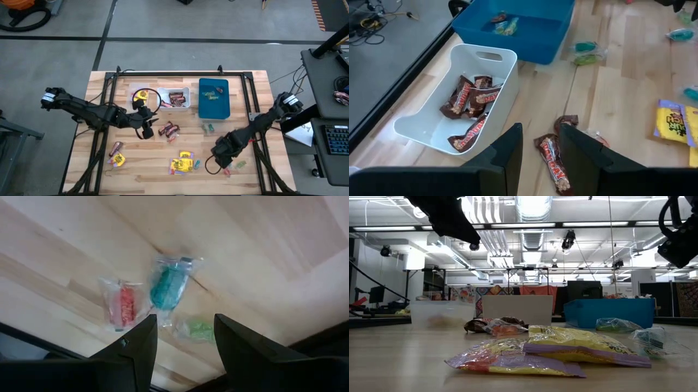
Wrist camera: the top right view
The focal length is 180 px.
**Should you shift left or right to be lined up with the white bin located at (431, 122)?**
Left!

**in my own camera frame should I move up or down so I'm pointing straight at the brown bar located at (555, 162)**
The answer is down.

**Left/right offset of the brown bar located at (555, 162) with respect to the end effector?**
Roughly 3.4 centimeters to the right.

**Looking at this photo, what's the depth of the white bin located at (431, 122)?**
The depth is 31.8 centimeters.

